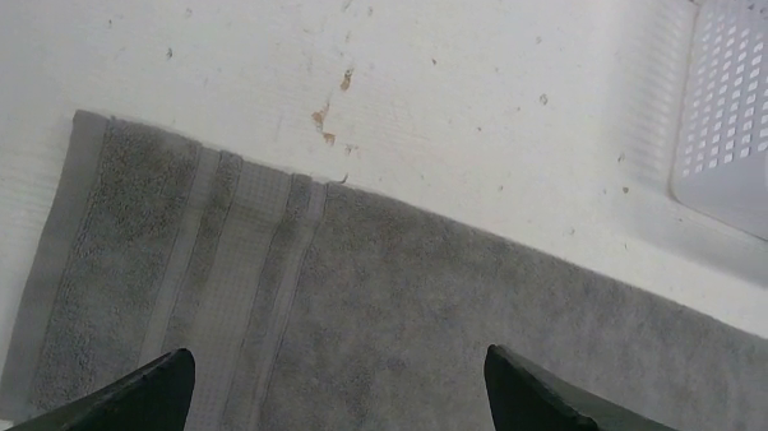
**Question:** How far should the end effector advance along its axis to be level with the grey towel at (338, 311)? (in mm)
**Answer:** approximately 112mm

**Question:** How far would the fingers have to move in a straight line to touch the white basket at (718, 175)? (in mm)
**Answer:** approximately 373mm

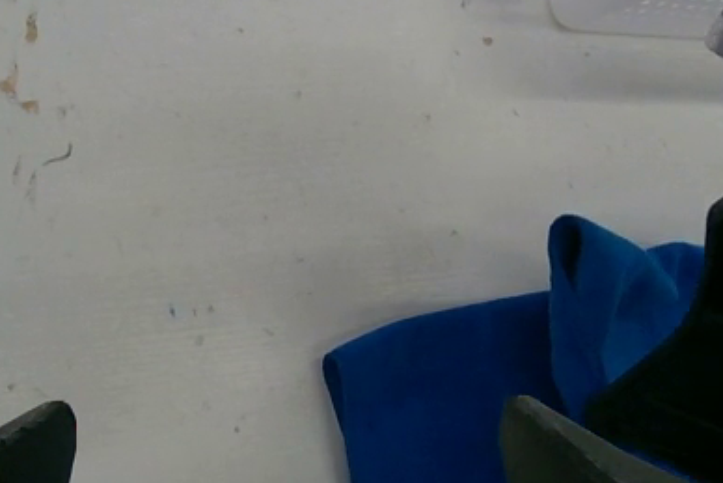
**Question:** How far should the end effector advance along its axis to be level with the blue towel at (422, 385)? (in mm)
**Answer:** approximately 127mm

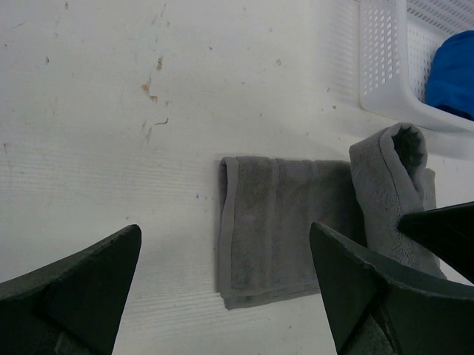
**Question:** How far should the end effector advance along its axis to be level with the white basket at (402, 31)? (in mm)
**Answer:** approximately 288mm

